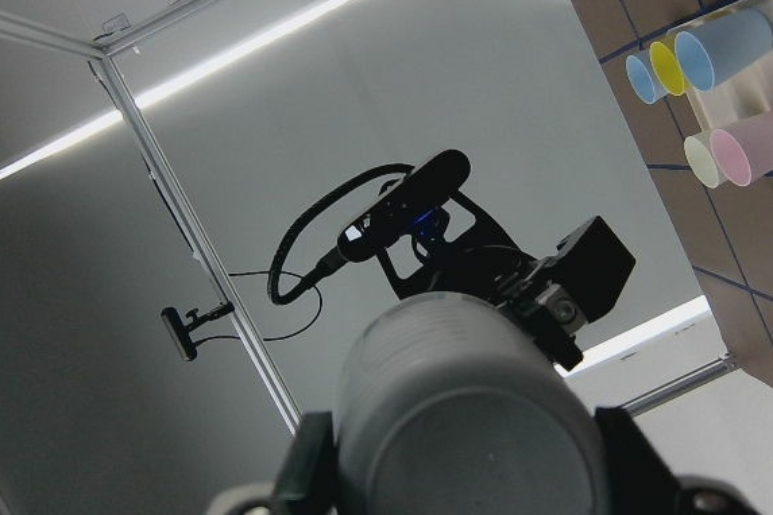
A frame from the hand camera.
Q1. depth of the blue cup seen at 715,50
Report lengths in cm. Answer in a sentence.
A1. Its depth is about 69.9 cm.

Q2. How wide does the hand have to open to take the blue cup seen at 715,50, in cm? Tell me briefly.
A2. About 6.6 cm.

